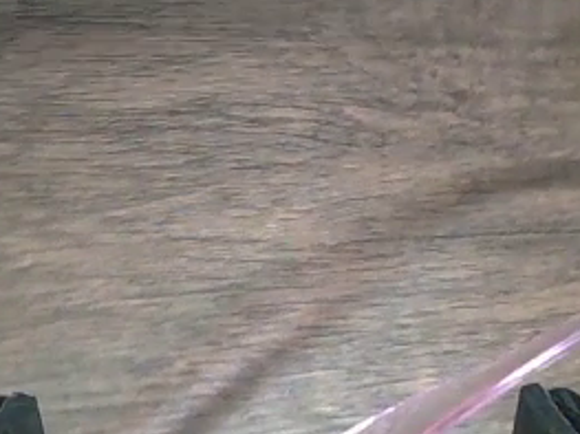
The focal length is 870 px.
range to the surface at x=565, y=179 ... 17.6 cm
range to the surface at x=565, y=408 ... 8.7 cm
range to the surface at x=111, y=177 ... 16.1 cm
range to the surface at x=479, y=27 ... 16.9 cm
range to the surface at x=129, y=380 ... 16.7 cm
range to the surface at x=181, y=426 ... 17.0 cm
